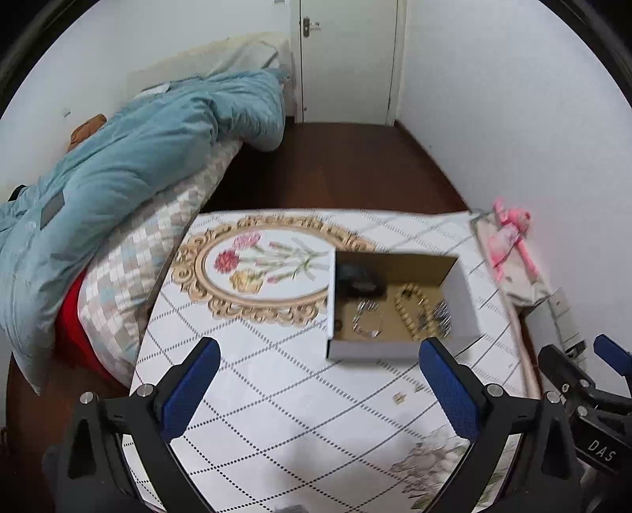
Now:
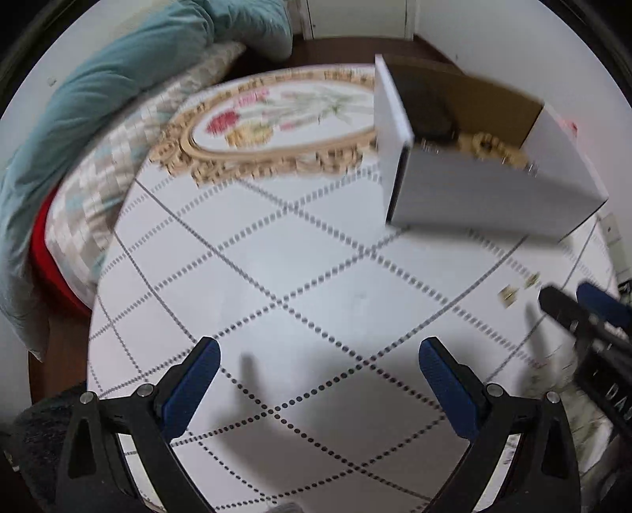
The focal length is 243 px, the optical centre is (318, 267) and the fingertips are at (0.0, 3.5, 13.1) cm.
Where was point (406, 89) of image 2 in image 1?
[343, 274]
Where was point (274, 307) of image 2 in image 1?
[263, 400]
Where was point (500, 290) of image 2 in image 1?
[394, 395]
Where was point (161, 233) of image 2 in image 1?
[190, 345]
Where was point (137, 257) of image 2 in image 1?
[172, 357]
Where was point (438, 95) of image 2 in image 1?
[369, 269]
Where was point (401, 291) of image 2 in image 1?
[331, 395]
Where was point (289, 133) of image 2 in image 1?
[273, 285]
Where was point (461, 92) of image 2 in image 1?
[389, 261]
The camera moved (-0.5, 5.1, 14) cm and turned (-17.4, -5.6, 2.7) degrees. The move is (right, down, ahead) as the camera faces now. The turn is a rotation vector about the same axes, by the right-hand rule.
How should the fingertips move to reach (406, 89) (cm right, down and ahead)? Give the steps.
Match in image 1: (343, 274)
Lens distortion: too large to triangulate
Depth by eye ≈ 14.1 cm
Right of the camera ≈ 6.8 cm
Down from the camera ≈ -13.8 cm
From the fingertips = (right, down, depth) − fingertips = (6.8, -13.8, 14.1) − (0.0, 3.5, 13.1) = (6.8, -17.3, 1.0) cm
Is that point where the fingertips would close? no
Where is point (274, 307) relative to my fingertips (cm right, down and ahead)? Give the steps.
Match in image 1: (263, 400)
Lens distortion: too large to triangulate
Depth by eye ≈ 14.6 cm
Right of the camera = (x − centre x) × depth / focal length = (274 − 318) × 14.6 / 243 = -2.6 cm
Down from the camera = (y − centre y) × depth / focal length = (307 − 267) × 14.6 / 243 = 2.4 cm
From the fingertips = (right, down, depth) − fingertips = (-2.6, 2.4, 14.6) − (0.0, 3.5, 13.1) = (-2.6, -1.1, 1.5) cm
Is that point where the fingertips would close? no
